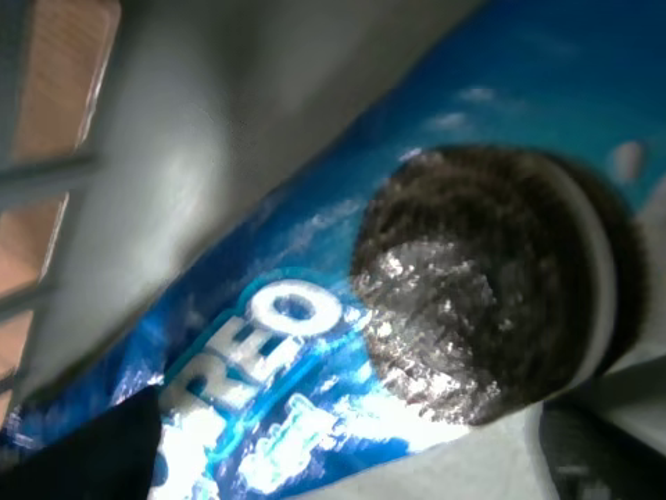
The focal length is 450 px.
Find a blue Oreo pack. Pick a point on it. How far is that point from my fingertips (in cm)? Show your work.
Where the fingertips would meet: pixel (346, 410), depth ≈ 9.5 cm
Blue Oreo pack: pixel (527, 235), depth ≈ 5.5 cm
Forward = object depth − fingertip depth = 5.5 − 9.5 = -4.0 cm
Right of the fingertips ≈ 2.3 cm
Down from the fingertips ≈ -3.6 cm
Distance = √(forward² + right² + down²) = √((-4.0)² + 2.3² + (-3.6)²) = 5.9 cm
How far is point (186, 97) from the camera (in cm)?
8.3
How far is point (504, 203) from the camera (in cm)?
5.5
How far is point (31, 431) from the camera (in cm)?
12.3
